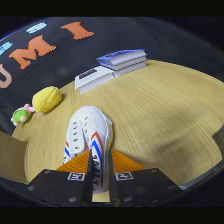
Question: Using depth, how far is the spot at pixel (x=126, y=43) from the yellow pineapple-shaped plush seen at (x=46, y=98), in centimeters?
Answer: 63.9 centimeters

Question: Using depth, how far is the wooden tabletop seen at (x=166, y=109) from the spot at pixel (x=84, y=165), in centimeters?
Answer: 16.6 centimeters

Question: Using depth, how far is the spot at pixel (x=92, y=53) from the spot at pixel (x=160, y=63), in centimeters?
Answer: 44.9 centimeters

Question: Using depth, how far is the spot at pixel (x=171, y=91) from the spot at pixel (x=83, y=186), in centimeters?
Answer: 23.7 centimeters

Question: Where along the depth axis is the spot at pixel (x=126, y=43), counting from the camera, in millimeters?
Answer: 543 millimeters

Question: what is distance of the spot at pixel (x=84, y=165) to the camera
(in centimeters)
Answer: 9.2 centimeters

